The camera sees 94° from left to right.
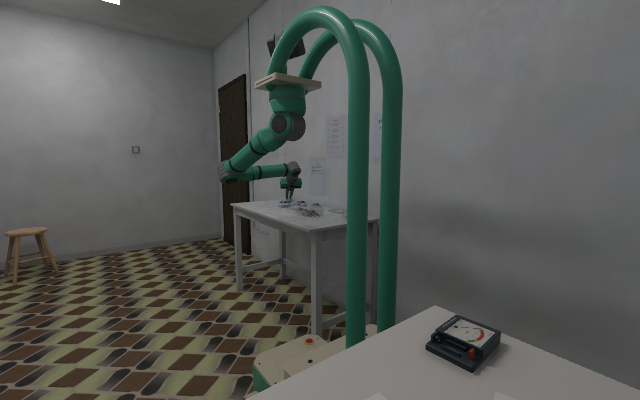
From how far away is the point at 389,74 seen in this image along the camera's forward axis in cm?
87.2

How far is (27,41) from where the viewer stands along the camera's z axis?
3.000 meters

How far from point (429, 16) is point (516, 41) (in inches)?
18.84

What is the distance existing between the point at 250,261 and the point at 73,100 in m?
2.610

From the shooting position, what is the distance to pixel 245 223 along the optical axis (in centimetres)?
355.8

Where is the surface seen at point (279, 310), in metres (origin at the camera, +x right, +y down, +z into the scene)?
(-0.300, 0.818, 2.207)

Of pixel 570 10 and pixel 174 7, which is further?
pixel 174 7

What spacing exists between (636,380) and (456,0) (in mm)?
1653

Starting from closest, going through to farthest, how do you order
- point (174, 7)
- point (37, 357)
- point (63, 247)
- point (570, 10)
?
1. point (570, 10)
2. point (37, 357)
3. point (174, 7)
4. point (63, 247)

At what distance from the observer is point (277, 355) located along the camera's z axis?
1.348 metres

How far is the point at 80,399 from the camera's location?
1377mm

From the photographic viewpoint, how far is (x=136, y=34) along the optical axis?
11.598ft

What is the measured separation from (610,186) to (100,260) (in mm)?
4227

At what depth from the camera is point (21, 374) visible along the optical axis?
1.540 metres

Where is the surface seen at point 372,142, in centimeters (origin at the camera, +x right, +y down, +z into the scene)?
(33.1, -36.3, 188.2)

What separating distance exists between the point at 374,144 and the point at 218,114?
2.952m

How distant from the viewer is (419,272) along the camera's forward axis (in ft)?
5.498

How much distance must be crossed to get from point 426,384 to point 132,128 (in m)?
4.154

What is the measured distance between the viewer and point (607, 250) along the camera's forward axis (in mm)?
1045

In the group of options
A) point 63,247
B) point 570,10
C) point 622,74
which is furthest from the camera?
point 63,247

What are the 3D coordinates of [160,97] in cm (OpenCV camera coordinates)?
(-200.4, -128.8, 374.7)

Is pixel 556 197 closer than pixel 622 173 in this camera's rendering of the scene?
No

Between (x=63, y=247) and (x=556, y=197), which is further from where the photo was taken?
(x=63, y=247)
